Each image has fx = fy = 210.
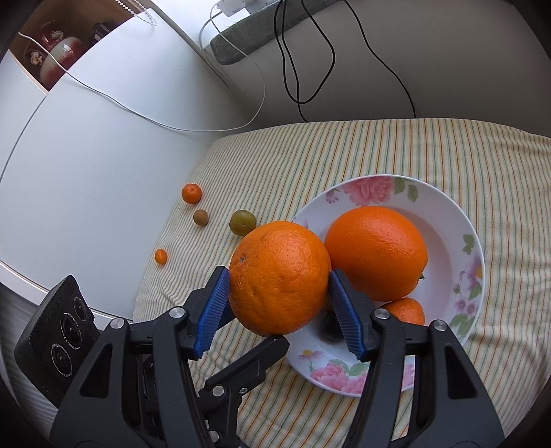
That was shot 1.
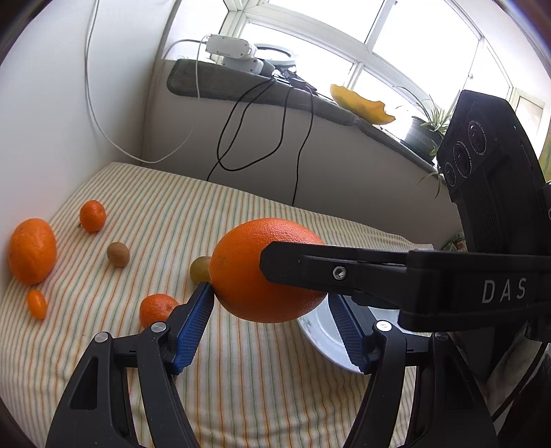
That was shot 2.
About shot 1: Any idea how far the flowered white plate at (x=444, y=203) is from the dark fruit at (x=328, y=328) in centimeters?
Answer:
About 13.2 cm.
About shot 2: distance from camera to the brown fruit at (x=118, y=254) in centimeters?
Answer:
17.2 cm or so.
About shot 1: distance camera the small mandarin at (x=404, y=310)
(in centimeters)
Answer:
About 10.5 cm.
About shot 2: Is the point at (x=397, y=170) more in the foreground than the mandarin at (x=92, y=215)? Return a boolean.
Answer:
False
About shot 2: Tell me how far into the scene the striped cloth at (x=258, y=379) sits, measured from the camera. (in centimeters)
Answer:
It's roughly 14.9 cm from the lens.
